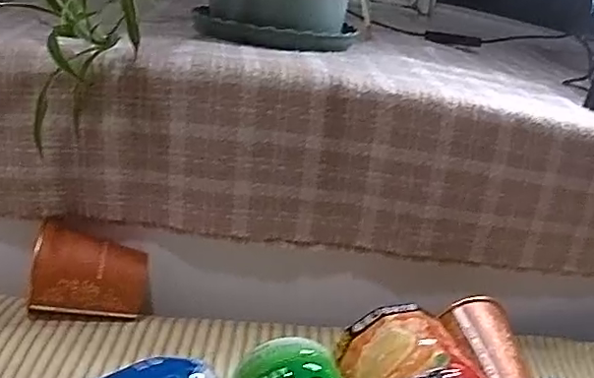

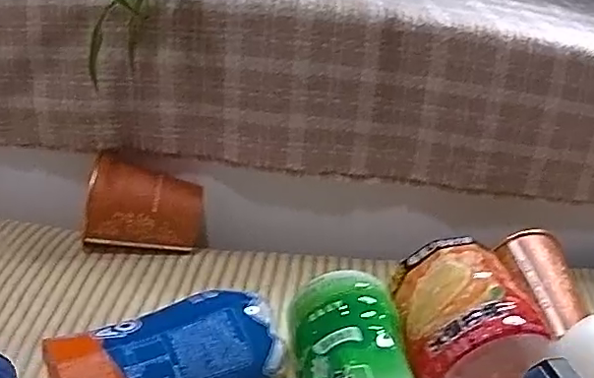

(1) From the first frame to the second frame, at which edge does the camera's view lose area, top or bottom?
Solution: Top
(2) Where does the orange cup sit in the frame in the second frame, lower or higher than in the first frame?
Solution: Higher
